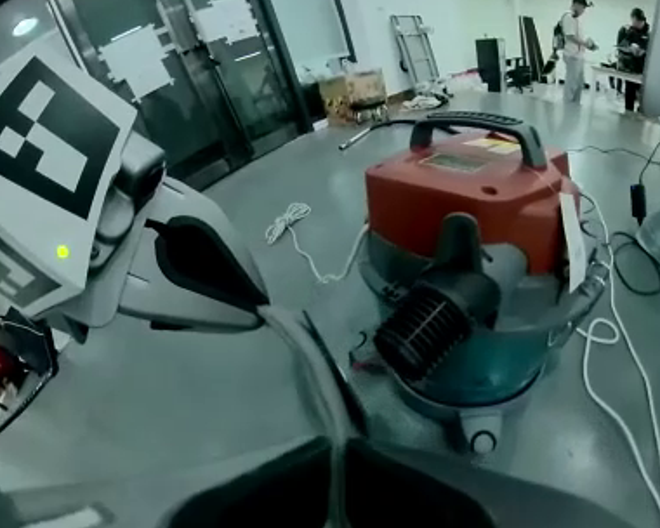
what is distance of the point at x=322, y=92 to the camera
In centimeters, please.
261.6 cm

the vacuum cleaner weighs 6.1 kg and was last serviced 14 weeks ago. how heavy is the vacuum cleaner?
6.1 kg

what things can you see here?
vacuum cleaner, white cord, glass doors, cardboard box, people, gripper

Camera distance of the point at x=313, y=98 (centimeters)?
268.6 cm

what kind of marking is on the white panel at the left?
a black and white square marker pattern

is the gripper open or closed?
the gripper looks closed, with its fingertips together around a thin grey strip.

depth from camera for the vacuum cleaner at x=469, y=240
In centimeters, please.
16.3 cm

